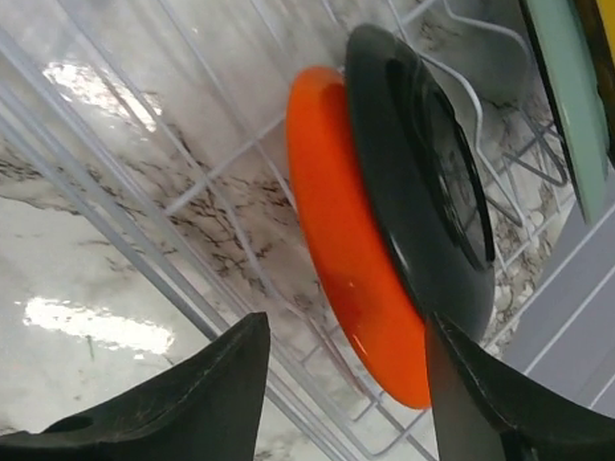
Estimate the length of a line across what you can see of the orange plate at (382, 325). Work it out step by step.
Actual span ≈ 2.3 cm
Edge pixels: (311, 256), (378, 234)
Apparent span = sqrt((378 - 311)^2 + (256 - 234)^2) = 71 px
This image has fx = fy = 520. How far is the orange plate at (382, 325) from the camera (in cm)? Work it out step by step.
Depth = focal length * actual span / apparent span = 520 * 2.3 / 71 = 16.8 cm
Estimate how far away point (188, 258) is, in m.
0.25
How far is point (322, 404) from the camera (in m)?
0.32
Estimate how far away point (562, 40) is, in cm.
20.0
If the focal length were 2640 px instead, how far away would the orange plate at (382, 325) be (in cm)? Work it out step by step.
Depth = focal length * actual span / apparent span = 2640 * 2.3 / 71 = 85.5 cm
